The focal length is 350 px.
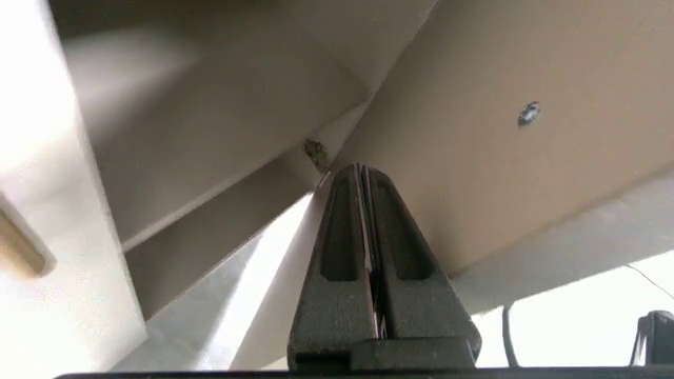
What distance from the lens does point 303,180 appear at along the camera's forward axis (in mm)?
689

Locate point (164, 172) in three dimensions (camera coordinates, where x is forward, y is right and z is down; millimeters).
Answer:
(319, -160, -20)

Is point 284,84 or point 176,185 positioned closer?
point 176,185

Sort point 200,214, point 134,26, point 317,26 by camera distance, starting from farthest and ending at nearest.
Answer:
point 200,214, point 317,26, point 134,26

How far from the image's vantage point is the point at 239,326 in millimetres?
633

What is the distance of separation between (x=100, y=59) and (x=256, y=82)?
158 millimetres

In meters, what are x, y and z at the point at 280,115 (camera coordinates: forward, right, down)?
(0.406, -0.065, -0.092)

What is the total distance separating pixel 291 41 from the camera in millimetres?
470

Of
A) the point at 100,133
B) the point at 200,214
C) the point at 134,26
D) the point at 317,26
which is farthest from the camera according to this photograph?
the point at 200,214

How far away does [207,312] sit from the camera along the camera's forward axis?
614 mm

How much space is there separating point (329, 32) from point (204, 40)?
16.4 centimetres

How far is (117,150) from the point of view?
1.012ft

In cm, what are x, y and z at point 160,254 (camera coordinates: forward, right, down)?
(54.0, -27.7, 9.6)

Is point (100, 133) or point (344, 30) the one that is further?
point (344, 30)

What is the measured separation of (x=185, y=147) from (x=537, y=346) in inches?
36.70

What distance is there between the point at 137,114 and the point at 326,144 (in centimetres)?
30.1

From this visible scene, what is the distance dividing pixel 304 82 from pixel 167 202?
23.3 centimetres

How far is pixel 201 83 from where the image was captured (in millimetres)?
380

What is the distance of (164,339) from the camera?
569 mm

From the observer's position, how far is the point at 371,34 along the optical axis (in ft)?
1.453

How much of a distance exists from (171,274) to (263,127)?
30.6 centimetres

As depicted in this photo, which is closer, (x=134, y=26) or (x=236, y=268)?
(x=134, y=26)

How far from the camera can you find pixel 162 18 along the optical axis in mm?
404
